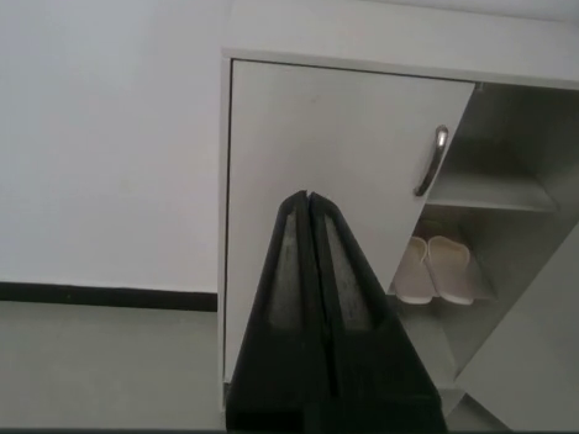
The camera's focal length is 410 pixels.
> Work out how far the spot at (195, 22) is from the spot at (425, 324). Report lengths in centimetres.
71.5 centimetres
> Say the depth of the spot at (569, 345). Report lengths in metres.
0.581 metres
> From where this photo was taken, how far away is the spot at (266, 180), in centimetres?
41.0 centimetres
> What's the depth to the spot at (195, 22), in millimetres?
554 millimetres
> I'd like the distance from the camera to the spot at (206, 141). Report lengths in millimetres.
662 millimetres
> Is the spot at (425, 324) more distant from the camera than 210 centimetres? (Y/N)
N
